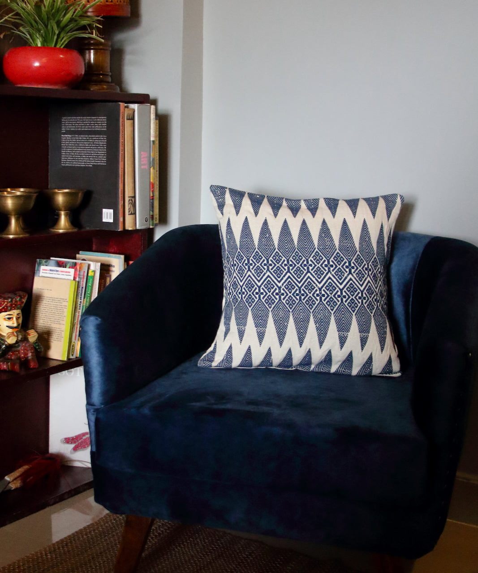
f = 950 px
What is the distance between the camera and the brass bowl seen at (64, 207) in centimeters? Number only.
216
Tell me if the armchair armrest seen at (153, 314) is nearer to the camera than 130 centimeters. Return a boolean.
false
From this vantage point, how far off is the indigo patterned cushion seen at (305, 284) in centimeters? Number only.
193
